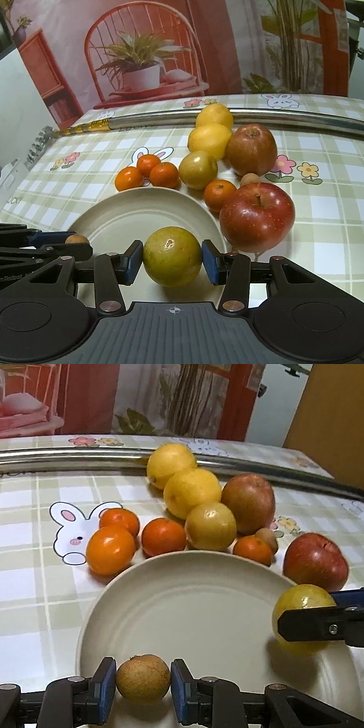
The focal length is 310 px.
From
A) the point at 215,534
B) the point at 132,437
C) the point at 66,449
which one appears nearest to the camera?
the point at 215,534

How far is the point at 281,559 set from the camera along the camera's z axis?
0.31 m

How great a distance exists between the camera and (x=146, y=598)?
8.30 inches

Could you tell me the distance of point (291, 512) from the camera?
395 mm

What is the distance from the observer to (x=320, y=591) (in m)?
0.18

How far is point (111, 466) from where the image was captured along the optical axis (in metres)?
0.35

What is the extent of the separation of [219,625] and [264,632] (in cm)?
3.7

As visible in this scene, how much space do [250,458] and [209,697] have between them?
0.49m

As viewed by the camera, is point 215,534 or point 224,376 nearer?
point 215,534

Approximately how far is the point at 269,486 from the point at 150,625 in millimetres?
193

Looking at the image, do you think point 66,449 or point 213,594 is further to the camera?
point 66,449

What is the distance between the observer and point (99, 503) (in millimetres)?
303

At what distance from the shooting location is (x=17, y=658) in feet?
0.52

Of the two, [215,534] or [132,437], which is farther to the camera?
[132,437]

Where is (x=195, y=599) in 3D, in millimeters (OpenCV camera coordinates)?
(10, 39, 226)

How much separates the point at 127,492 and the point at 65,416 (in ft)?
1.25

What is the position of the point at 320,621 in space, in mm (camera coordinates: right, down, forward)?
(78, 38, 155)

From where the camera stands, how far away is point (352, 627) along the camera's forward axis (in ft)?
0.45

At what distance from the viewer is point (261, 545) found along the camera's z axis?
0.26 metres

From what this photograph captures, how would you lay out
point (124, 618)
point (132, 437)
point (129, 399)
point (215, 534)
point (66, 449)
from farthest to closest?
point (129, 399) → point (132, 437) → point (66, 449) → point (215, 534) → point (124, 618)

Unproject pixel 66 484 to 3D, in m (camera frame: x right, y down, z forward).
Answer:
(-0.124, -0.070, 0.319)

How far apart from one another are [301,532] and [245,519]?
0.351 ft

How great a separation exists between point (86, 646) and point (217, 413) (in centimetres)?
72.0
